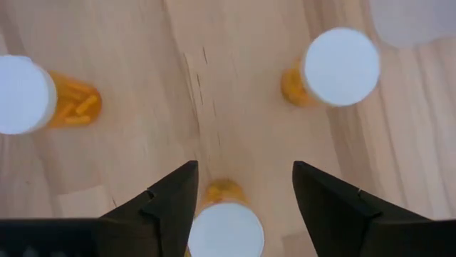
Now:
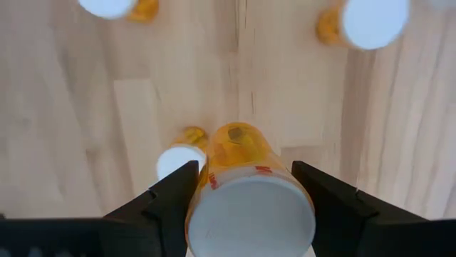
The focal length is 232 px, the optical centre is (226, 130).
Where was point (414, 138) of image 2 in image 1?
[441, 190]
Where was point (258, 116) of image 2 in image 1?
hidden
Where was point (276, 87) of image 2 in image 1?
[254, 164]
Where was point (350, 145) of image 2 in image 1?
hidden
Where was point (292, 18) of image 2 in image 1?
[253, 86]
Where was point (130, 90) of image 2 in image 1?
[79, 203]
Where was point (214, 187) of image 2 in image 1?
moved
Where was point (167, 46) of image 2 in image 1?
[117, 143]
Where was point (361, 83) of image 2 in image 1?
[353, 138]
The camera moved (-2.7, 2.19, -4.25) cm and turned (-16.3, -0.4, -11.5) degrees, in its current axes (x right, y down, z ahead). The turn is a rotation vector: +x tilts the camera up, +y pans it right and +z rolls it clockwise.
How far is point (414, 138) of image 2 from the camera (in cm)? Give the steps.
Same point in image 1: (441, 190)
Lens distortion: small
Corrected for the turn = (441, 190) rotated by (16.3, 0.4, 11.5) degrees = (423, 163)
Parallax in y = 163 - 138 = 25 px
Pixels from centre = 163 - 130 = 33 px
Depth = (focal length * move down - pixels from centre * move ahead) / parallax = (232 * 2.19 - 33 * (-4.25)) / 25 = (508.08 - (-140.25)) / 25 = 648.33 / 25 = 25.9 cm
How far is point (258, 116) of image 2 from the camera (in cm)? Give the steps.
Same point in image 1: hidden, so can't triangulate
Depth by eye ~ 25.5 cm
